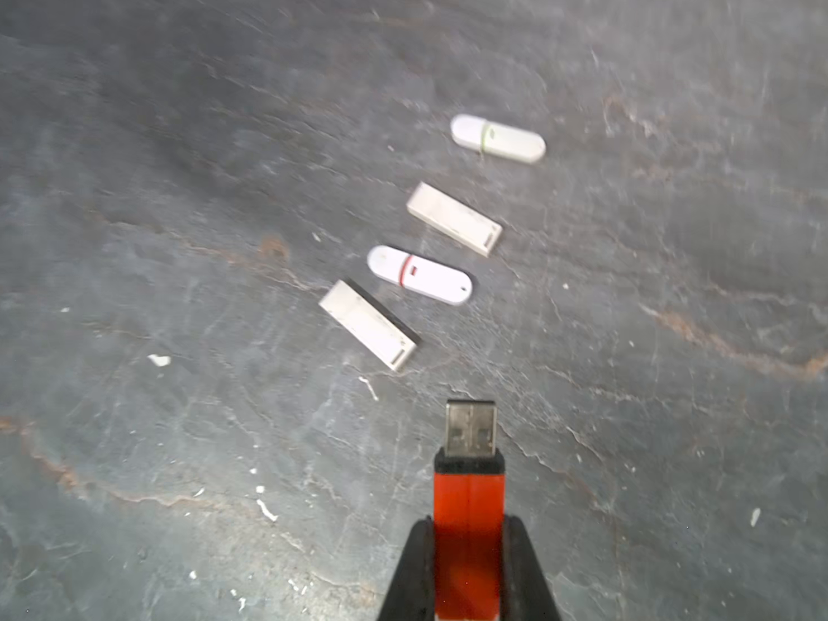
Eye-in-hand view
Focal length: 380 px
**How much is the width of the red USB drive? [inches]**
0.6 inches.

